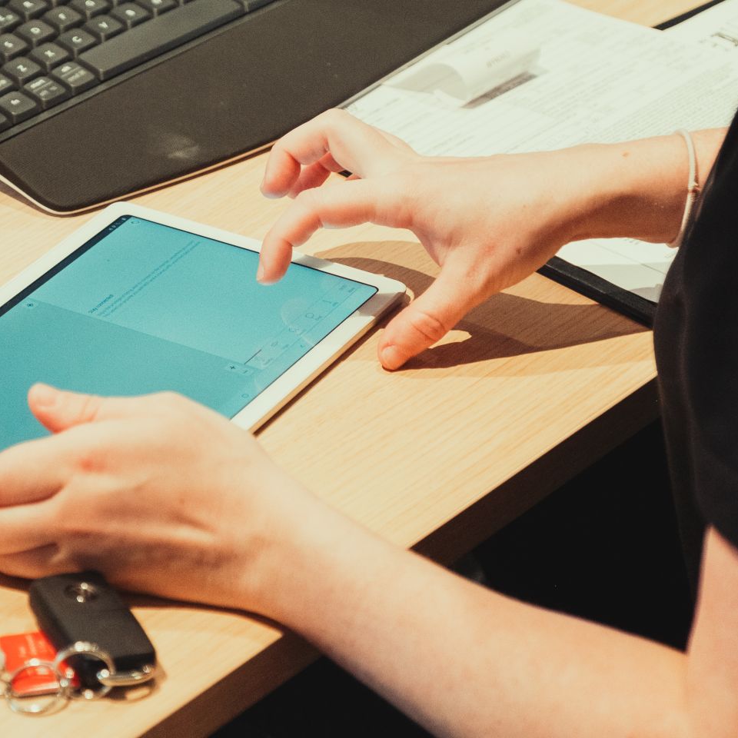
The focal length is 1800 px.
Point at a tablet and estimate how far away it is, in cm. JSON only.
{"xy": [111, 341], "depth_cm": 84.8}
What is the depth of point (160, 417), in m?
0.75
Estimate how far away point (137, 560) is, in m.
0.74
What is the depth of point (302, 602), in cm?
73.4
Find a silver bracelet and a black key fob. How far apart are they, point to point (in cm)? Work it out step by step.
Silver bracelet: at (690, 188), depth ≈ 88.6 cm
Black key fob: at (90, 622), depth ≈ 71.7 cm
Gap across the image ≈ 33.9 cm
Depth gap = 88.6 − 71.7 = 16.9 cm
Distance = √(gap across the image² + depth gap²) = √(33.9² + 16.9²) = 37.9 cm
